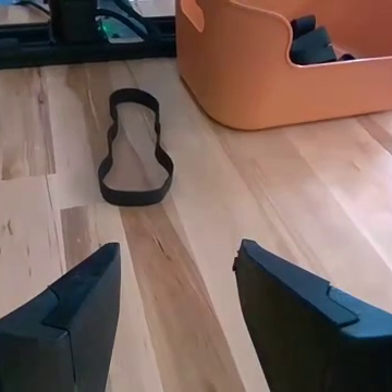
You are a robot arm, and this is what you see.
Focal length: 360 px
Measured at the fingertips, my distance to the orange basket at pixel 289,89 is 25.1 cm.
